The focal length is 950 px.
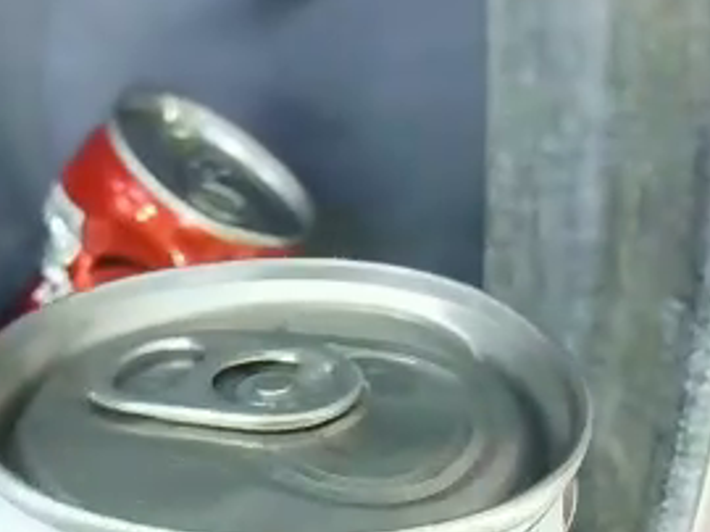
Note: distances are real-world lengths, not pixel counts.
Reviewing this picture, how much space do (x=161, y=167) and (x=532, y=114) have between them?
0.296 feet

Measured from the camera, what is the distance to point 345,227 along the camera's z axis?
0.239 m

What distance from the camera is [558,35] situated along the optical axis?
0.712 feet

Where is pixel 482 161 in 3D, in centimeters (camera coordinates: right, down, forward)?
(3.1, -2.6, 23.3)

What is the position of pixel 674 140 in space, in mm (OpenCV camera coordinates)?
(66, -26, 189)

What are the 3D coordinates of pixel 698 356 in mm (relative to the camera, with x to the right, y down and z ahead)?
(70, 17, 185)

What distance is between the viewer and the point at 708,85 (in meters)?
0.170

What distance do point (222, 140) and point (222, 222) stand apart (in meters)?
0.031

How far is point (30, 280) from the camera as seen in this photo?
9.35 inches

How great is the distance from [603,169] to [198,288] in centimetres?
12.1

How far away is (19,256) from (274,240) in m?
0.079

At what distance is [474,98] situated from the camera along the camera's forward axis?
0.742 ft

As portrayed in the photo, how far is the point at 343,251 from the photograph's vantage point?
0.791 ft

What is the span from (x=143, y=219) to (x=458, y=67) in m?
0.085

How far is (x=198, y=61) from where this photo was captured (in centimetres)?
22.0

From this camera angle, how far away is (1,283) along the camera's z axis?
0.779 ft

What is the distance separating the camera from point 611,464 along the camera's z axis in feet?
0.813
